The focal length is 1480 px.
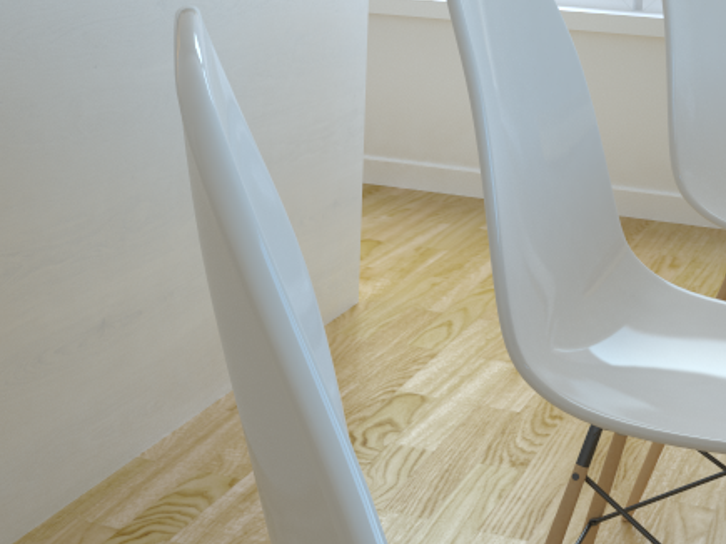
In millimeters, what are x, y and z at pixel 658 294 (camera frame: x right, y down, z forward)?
(334, 25, 1675)

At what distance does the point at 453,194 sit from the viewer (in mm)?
4128

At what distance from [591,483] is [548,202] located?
300mm

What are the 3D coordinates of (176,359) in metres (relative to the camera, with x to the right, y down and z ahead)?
(-0.31, 0.14, 2.46)

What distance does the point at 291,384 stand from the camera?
489mm

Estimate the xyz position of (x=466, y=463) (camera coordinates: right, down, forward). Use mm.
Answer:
(165, 302, 2399)

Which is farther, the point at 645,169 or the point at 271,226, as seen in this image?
the point at 645,169

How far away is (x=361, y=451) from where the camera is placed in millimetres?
2430

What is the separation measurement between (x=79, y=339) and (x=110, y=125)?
0.31m

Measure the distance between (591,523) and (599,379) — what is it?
0.33 meters

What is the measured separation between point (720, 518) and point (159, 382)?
896 millimetres

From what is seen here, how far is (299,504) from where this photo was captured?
1.73ft

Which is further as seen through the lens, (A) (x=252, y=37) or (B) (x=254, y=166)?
(A) (x=252, y=37)

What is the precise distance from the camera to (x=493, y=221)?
1.33 meters

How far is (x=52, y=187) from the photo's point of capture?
2.05 metres

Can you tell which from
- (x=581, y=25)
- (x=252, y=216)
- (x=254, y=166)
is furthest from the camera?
(x=581, y=25)

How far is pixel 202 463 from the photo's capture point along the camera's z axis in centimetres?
237

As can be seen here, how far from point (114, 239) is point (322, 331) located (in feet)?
4.71

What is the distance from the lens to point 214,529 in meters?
2.15

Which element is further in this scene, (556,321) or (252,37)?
(252,37)

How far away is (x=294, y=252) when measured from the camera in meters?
0.79

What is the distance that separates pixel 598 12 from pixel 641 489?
1.90 meters

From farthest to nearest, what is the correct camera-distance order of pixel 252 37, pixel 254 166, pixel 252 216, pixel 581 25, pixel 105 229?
pixel 581 25 → pixel 252 37 → pixel 105 229 → pixel 254 166 → pixel 252 216
